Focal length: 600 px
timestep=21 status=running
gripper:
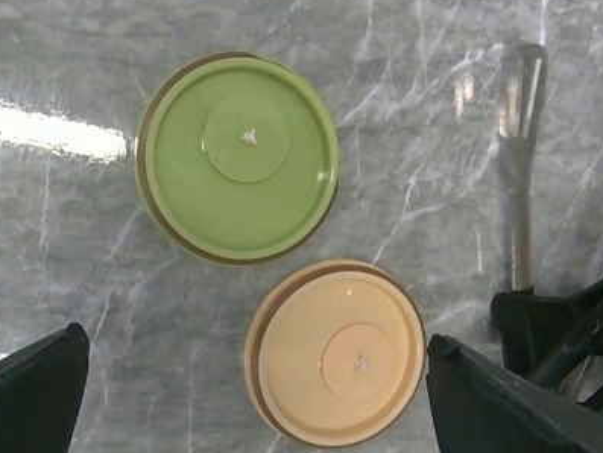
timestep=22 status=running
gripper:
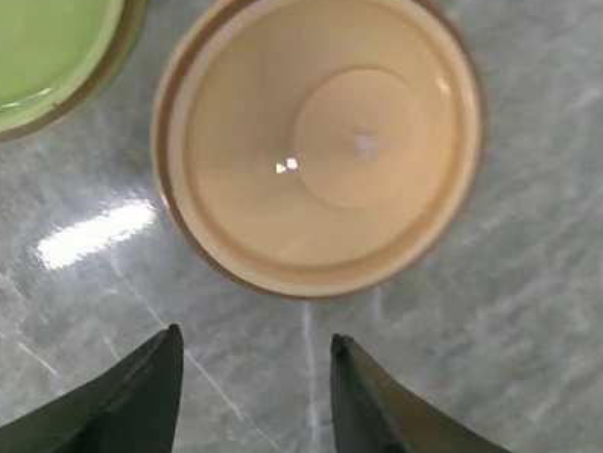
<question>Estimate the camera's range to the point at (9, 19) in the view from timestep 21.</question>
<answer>28.9 centimeters.</answer>
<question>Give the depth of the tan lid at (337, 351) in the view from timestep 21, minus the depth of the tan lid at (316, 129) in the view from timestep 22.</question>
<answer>14.6 centimeters.</answer>
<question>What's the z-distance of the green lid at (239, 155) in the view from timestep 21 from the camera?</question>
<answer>31.9 centimeters.</answer>
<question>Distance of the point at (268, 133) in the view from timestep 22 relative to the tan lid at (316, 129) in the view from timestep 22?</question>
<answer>1.6 centimeters.</answer>
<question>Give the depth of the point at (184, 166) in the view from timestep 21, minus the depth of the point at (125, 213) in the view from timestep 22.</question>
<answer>10.4 centimeters.</answer>
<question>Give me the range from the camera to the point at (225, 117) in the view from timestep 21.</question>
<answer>31.6 centimeters.</answer>
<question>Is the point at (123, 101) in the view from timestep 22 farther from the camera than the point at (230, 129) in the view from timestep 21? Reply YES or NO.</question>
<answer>NO.</answer>
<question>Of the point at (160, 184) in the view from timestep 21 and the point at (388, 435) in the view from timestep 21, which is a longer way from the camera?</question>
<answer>The point at (388, 435) in the view from timestep 21.</answer>
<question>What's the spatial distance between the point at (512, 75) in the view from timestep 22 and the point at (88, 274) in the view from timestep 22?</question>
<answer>16.9 centimeters.</answer>
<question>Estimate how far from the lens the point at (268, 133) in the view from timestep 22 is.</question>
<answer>19.9 centimeters.</answer>
